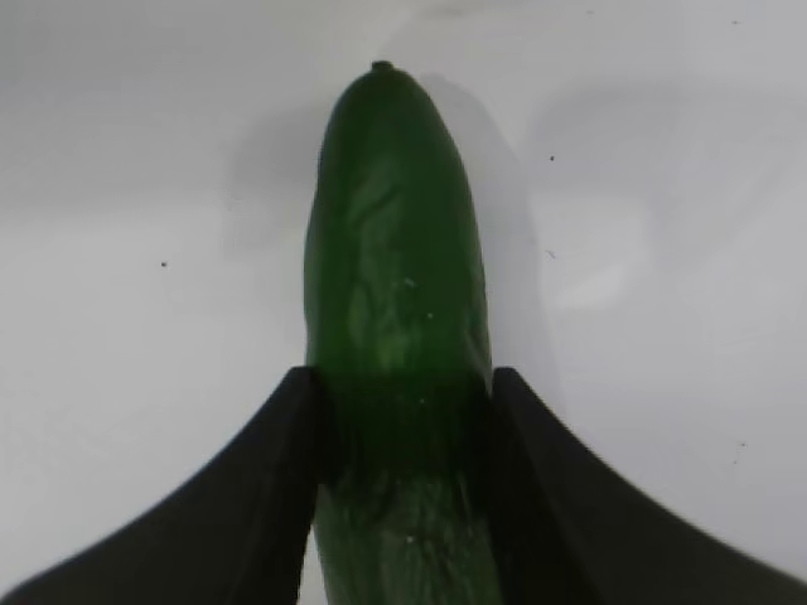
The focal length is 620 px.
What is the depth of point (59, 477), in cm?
15.0
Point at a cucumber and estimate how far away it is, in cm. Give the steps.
Pixel: (396, 308)
Endpoints: (308, 338), (487, 331)
Size in pixels = sqrt((487 - 308)**2 + (338 - 331)**2) = 179 px
True size ~ 3.3 cm
Depth = focal length * true size / size in pixels = 620 * 3.3 / 179 = 11.4 cm
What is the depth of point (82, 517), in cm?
15.3
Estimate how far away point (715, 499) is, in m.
0.194
